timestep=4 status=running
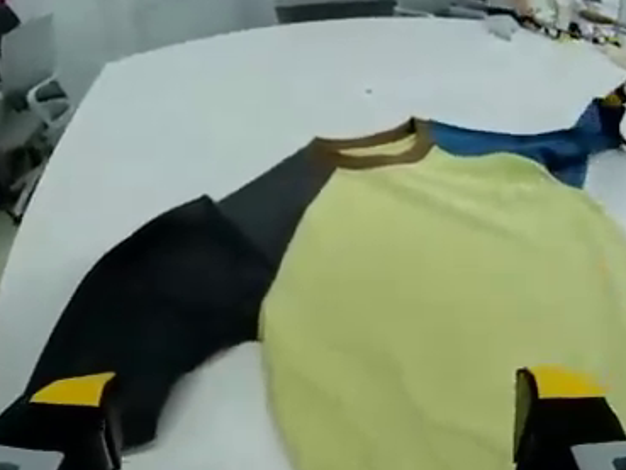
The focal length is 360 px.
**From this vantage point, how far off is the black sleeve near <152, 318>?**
approximately 21.8 centimetres

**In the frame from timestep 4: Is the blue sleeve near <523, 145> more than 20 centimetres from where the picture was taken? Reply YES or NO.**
YES

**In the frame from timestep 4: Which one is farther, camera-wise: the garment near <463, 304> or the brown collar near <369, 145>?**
the brown collar

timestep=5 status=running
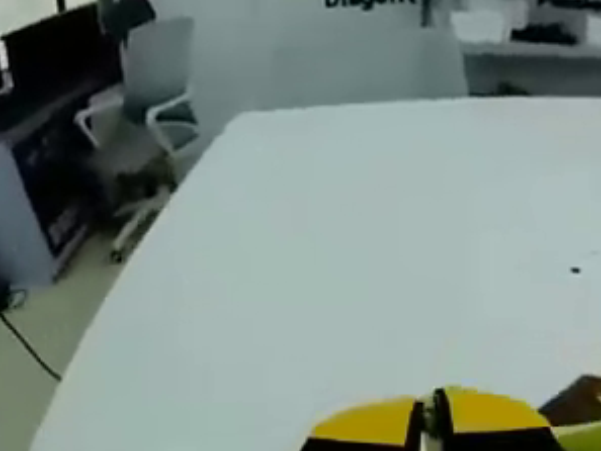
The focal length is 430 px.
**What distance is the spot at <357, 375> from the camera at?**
approximately 30.6 centimetres

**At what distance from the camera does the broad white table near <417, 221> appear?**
approximately 46.6 centimetres

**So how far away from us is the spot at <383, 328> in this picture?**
approximately 34.0 centimetres

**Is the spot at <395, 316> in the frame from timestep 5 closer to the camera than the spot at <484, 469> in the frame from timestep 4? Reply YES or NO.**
NO

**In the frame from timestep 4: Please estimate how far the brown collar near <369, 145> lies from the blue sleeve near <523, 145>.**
approximately 19.2 centimetres

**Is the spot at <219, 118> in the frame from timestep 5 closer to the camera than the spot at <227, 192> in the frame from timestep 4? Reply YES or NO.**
NO

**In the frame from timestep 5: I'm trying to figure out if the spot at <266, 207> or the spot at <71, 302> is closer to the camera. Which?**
the spot at <266, 207>

